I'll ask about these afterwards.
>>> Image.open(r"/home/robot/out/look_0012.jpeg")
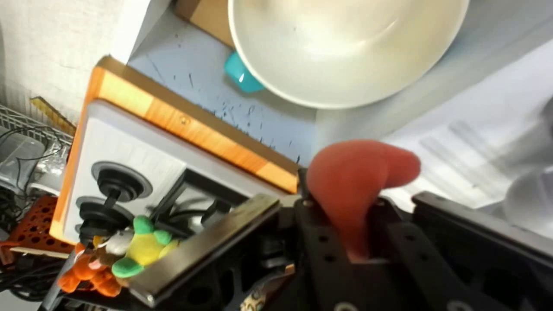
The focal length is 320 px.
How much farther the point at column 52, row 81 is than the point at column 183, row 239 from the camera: 80.7 centimetres.
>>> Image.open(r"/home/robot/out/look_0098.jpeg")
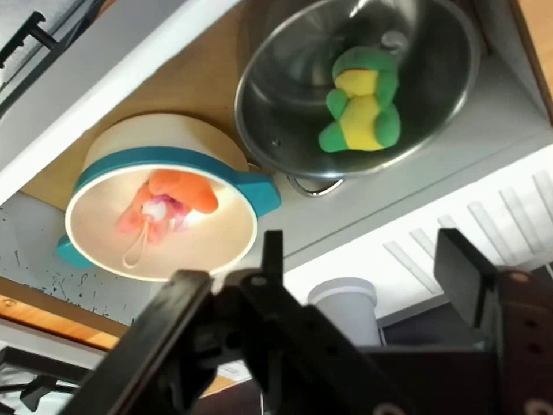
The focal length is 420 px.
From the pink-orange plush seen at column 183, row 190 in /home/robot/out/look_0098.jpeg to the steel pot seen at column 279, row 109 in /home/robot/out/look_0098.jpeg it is 9.3 centimetres.
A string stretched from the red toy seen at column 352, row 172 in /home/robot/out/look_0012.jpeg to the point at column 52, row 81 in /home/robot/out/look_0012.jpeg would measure 127.3 centimetres.
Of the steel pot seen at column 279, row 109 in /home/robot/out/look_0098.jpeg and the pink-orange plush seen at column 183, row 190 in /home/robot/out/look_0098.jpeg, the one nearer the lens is the steel pot.
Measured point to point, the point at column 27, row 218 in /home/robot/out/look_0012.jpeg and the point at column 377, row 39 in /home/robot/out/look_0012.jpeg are 125.6 centimetres apart.
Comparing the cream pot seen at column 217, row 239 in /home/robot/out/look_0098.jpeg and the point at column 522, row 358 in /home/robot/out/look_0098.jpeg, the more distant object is the cream pot seen at column 217, row 239 in /home/robot/out/look_0098.jpeg.
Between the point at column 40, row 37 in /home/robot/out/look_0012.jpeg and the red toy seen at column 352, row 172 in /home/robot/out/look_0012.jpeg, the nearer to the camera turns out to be the red toy seen at column 352, row 172 in /home/robot/out/look_0012.jpeg.
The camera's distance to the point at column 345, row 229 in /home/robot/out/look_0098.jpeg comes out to 27.5 centimetres.
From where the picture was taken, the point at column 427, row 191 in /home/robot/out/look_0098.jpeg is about 25.0 centimetres away.
